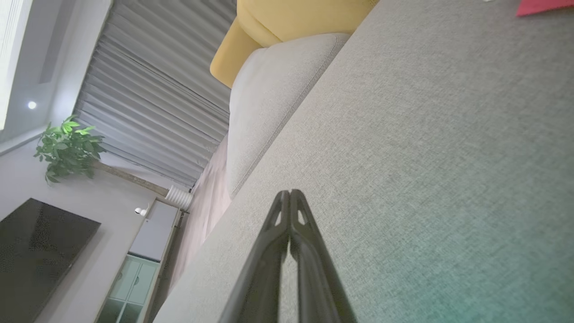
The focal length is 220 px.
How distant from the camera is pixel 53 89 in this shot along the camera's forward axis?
113.73 inches

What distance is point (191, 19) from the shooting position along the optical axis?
2852 mm

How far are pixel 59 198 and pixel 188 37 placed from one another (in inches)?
99.13

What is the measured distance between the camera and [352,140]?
205 millimetres

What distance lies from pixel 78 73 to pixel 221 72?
213.5 cm

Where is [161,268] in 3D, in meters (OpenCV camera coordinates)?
(-1.278, 0.898, 2.217)

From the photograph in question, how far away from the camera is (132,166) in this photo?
3.62 metres

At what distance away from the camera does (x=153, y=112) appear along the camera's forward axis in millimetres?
3325

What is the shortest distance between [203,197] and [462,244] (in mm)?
2904

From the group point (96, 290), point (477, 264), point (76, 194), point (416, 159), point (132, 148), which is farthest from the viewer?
point (132, 148)

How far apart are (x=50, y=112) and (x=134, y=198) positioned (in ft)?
5.96

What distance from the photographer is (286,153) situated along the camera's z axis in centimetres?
31.5

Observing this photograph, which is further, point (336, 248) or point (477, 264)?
point (336, 248)

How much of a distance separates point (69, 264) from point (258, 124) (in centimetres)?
248.3

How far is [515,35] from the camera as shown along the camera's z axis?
12.9 centimetres

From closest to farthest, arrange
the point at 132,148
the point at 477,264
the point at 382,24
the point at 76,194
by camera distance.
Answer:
the point at 477,264, the point at 382,24, the point at 76,194, the point at 132,148

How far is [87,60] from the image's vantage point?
110.93 inches

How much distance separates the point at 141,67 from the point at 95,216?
204.9cm

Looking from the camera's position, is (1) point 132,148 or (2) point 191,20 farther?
(1) point 132,148

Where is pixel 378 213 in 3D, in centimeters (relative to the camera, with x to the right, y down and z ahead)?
(6.3, 2.3, 15.1)

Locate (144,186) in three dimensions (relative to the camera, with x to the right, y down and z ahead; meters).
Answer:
(-2.090, 0.107, 3.212)

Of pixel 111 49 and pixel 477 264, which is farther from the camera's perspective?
pixel 111 49

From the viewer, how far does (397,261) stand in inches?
5.10
